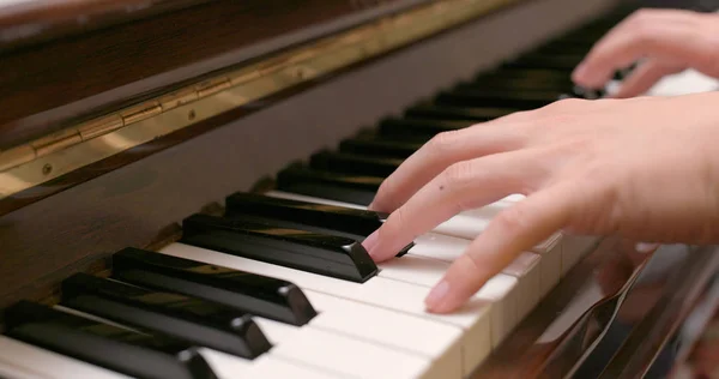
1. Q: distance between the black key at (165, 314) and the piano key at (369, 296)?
I get 8.1 cm.
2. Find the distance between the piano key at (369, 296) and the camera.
Looks like 47.4 cm.
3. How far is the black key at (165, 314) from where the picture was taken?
45.9 cm.
